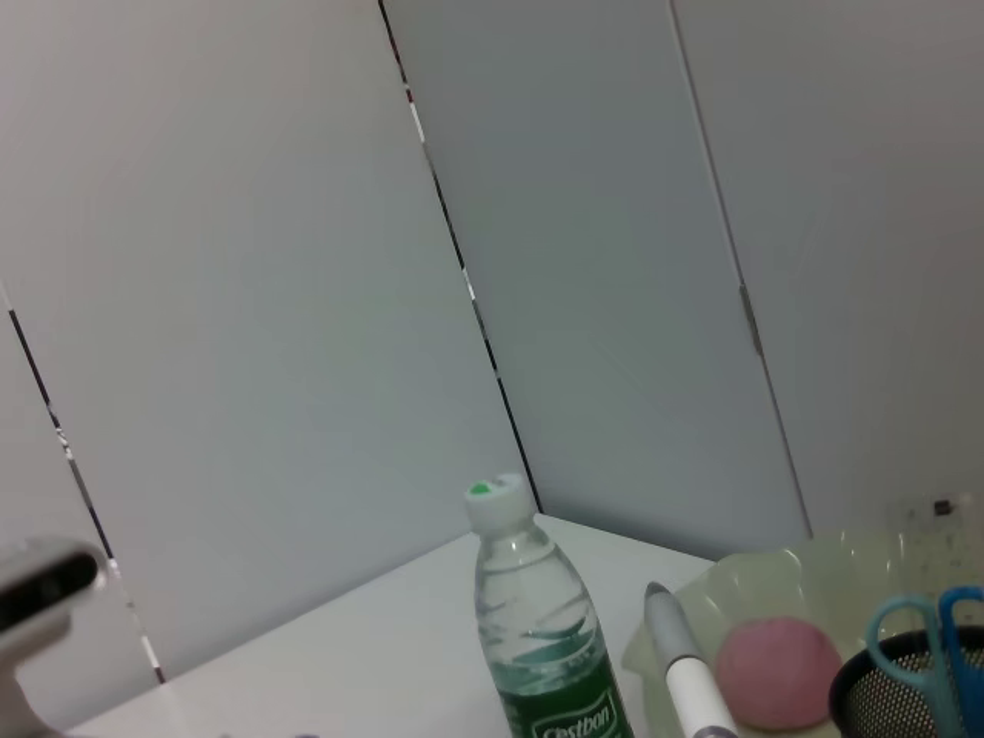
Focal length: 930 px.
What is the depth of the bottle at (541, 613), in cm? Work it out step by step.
Real size ≈ 5.7 cm
Edge pixels: (478, 633), (590, 599)
Apparent size = √((590 - 478)² + (633 - 599)²) = 117 px
Depth = focal length × real size / apparent size = 930 × 5.7 / 117 = 45.3 cm
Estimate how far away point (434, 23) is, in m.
0.80
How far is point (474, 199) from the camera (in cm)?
85.2
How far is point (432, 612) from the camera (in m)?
0.78
